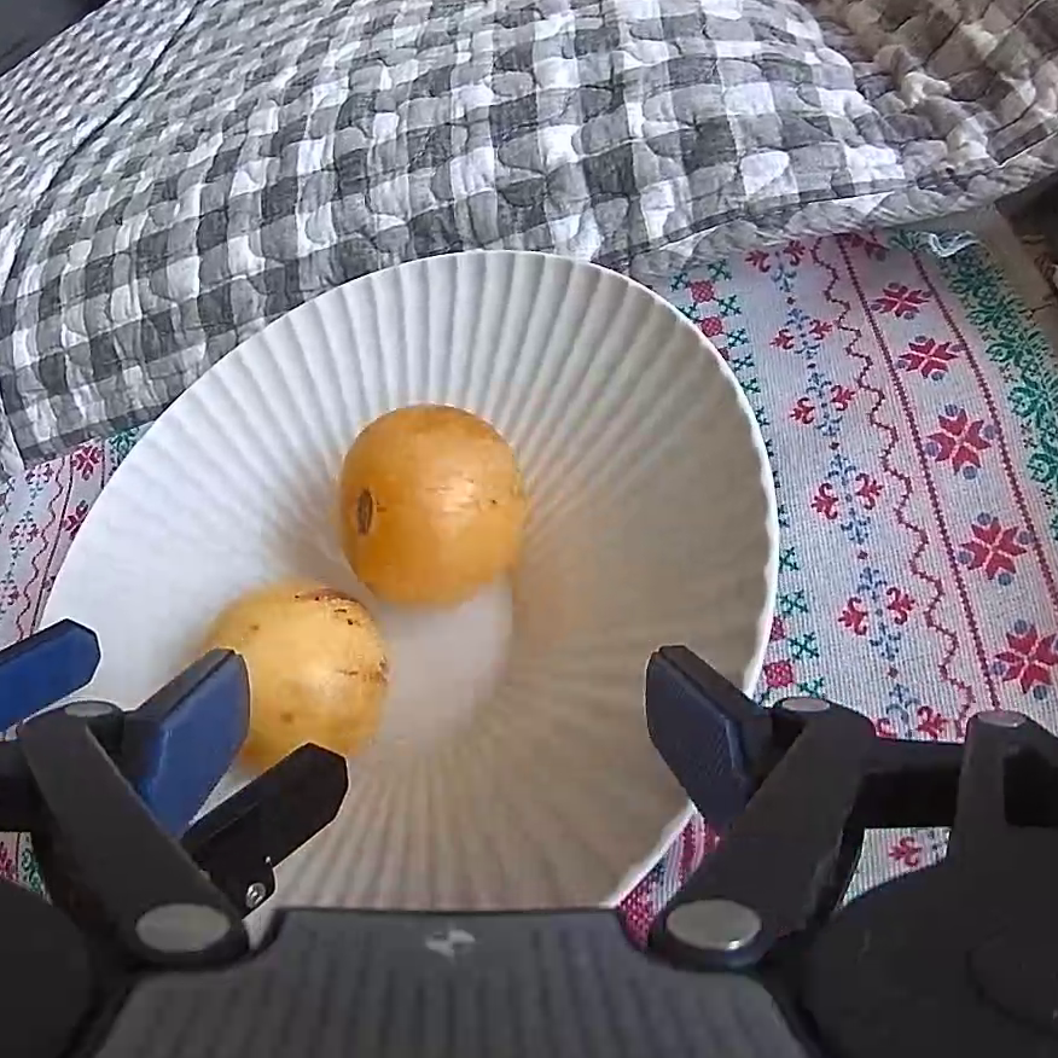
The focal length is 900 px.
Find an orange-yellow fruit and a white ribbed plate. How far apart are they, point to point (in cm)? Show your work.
Orange-yellow fruit: at (430, 482), depth ≈ 20.7 cm
White ribbed plate: at (511, 777), depth ≈ 19.0 cm
Difference across the image ≈ 6.7 cm
Depth difference = 20.7 - 19.0 = 1.7 cm
Total distance = √(difference across the image² + depth difference²) = √(6.7² + 1.7²) = 6.9 cm
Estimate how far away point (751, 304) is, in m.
0.254
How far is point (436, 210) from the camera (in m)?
0.282
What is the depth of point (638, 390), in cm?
21.4
